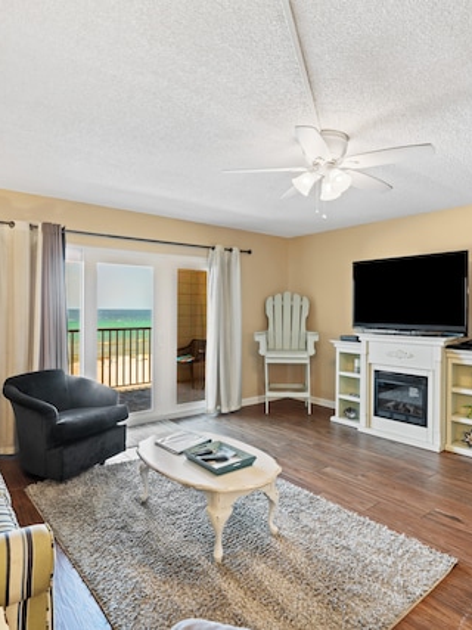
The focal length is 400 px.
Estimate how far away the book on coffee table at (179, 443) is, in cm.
274.6
